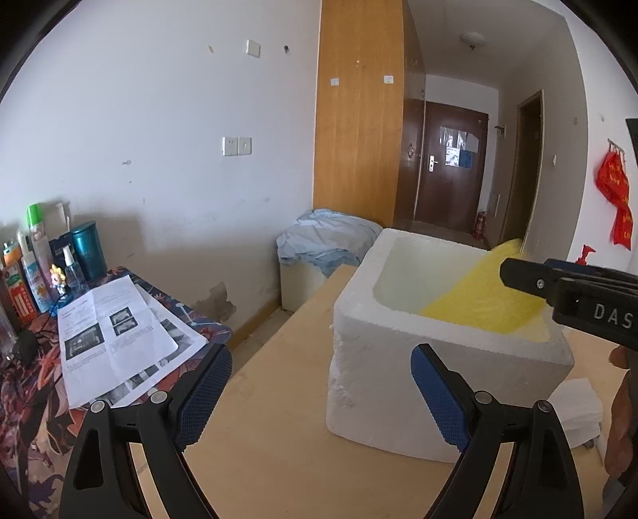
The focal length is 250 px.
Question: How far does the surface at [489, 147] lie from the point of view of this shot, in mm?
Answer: Around 2696 mm.

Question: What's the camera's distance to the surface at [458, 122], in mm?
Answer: Its depth is about 2751 mm.

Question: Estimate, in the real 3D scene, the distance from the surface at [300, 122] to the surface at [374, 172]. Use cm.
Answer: 56.8 cm or so.

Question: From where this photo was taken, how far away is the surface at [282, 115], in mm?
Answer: 1127 mm or so.

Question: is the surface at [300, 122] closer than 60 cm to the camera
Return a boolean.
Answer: false

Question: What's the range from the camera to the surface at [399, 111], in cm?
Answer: Close to 120.3 cm.

